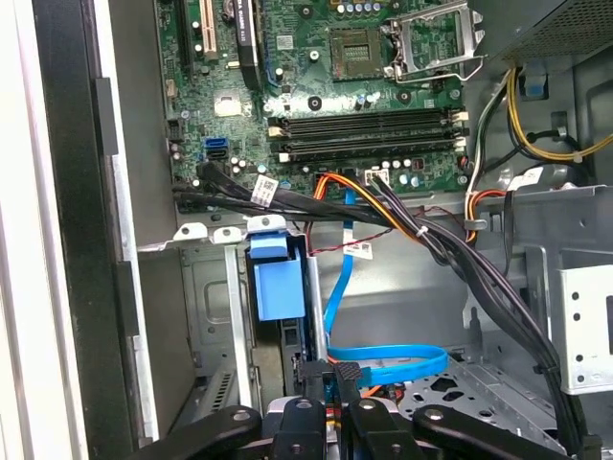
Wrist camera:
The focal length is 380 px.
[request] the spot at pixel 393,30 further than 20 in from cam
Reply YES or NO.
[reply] NO
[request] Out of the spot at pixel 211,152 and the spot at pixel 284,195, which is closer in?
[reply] the spot at pixel 284,195
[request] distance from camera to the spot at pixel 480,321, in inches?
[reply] around 11 in
